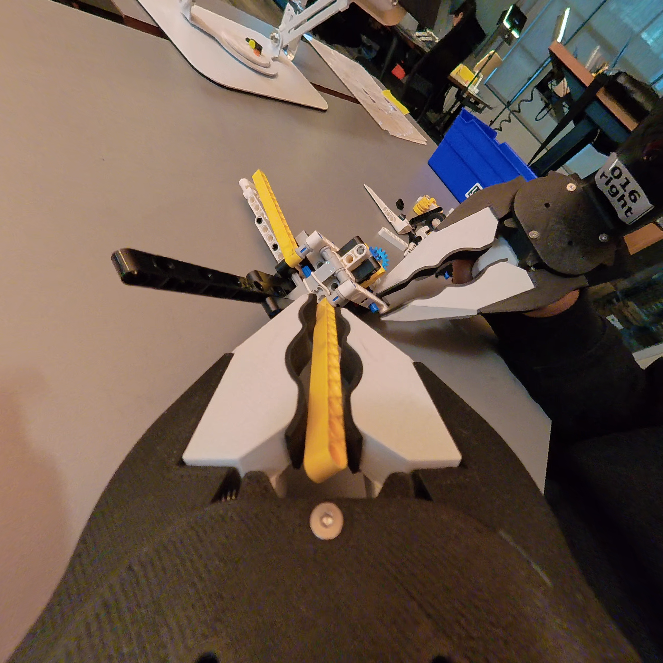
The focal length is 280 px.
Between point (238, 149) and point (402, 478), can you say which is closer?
point (402, 478)

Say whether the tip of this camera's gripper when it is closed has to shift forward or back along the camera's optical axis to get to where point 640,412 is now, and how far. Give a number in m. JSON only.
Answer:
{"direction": "forward", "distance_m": 0.126}

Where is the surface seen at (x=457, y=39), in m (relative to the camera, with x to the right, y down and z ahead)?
(0.810, -1.878, 1.789)

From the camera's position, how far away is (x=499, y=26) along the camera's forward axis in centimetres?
279.2

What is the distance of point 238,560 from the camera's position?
4.5 cm

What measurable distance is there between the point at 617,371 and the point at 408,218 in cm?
29.3

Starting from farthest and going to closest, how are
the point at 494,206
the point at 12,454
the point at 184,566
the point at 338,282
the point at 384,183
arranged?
the point at 384,183
the point at 494,206
the point at 338,282
the point at 12,454
the point at 184,566

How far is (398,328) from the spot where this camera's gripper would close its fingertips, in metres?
0.122

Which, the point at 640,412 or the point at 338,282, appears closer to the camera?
the point at 338,282

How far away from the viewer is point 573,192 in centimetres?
18.8

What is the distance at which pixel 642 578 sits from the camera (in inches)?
7.46

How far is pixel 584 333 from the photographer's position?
26.9 centimetres

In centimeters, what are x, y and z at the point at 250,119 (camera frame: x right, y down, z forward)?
(-8.8, -22.9, 30.2)

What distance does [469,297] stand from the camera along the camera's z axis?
0.189 metres

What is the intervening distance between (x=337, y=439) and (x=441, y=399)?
1.28 inches

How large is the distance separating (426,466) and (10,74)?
1.034 feet

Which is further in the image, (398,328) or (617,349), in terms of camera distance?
(617,349)

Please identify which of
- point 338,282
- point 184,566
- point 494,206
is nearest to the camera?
point 184,566

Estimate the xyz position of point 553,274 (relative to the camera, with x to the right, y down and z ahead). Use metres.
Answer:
(0.148, -0.038, 0.185)

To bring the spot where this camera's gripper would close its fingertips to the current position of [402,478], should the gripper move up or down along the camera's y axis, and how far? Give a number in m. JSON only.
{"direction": "down", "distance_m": 0.046}

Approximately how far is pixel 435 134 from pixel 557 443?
4.392m

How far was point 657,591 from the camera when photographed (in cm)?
18.1

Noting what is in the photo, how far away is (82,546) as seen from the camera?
52 millimetres

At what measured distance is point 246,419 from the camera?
73 millimetres

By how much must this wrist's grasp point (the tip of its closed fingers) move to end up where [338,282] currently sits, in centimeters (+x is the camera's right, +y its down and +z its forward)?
(0.4, -1.4, 0.9)

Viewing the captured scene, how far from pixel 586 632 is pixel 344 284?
5.37 inches

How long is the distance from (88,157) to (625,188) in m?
0.324
